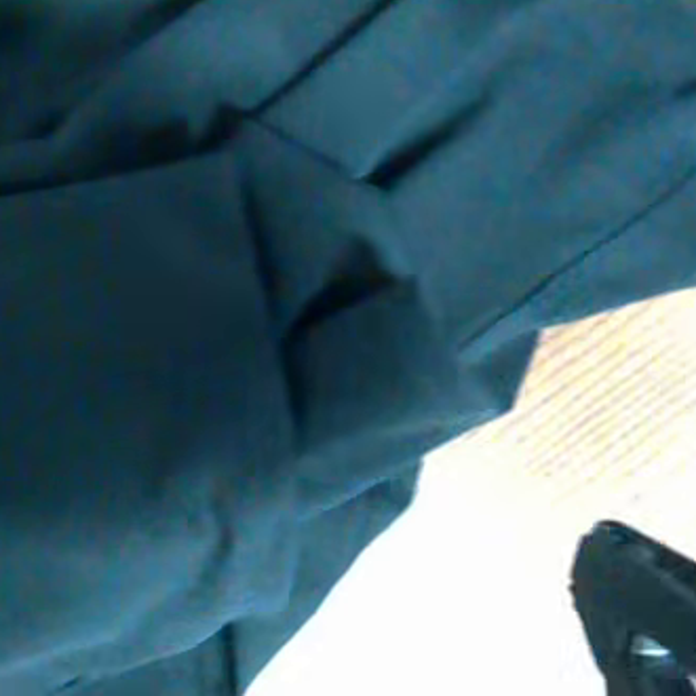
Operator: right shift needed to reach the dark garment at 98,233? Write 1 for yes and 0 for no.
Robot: 0
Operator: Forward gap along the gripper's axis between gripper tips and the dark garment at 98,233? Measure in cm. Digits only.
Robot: 8.3
